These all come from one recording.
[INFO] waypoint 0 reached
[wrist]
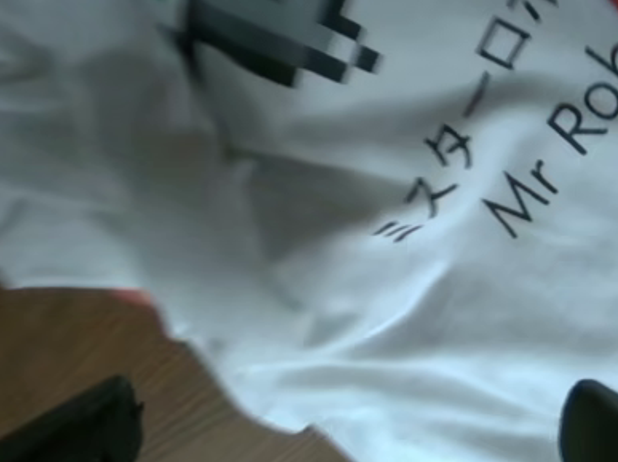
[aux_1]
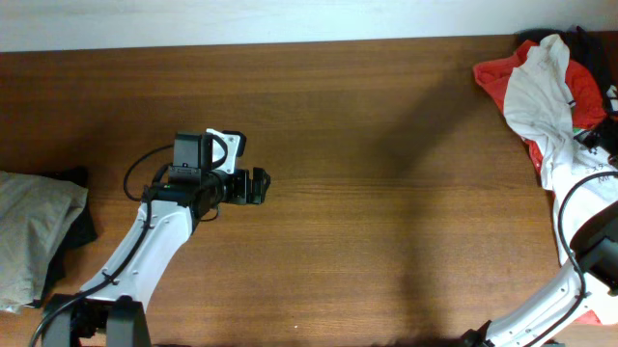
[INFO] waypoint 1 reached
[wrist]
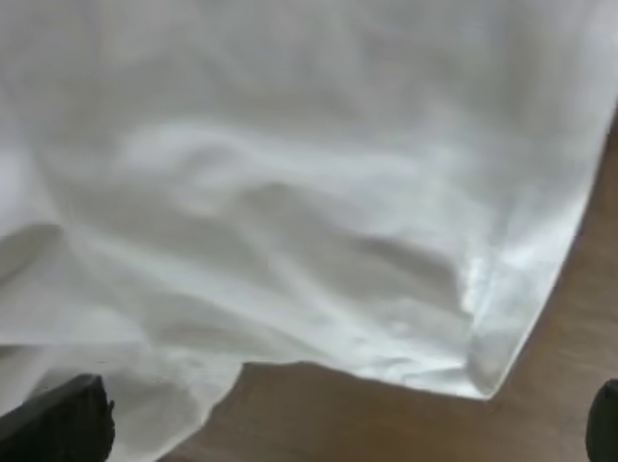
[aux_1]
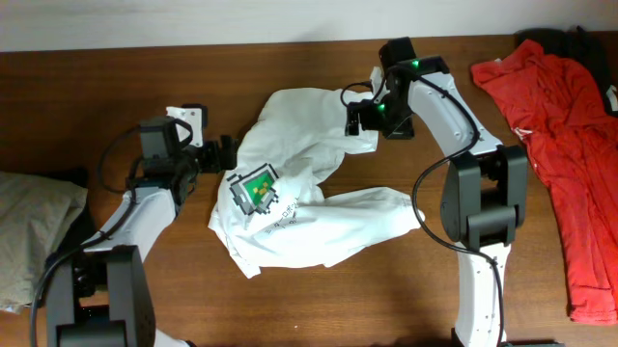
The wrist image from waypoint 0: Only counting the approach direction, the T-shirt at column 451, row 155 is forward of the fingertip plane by 8.1 cm.
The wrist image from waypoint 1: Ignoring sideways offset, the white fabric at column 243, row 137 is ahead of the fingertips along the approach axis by 6.8 cm.
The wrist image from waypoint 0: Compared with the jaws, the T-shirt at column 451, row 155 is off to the right.
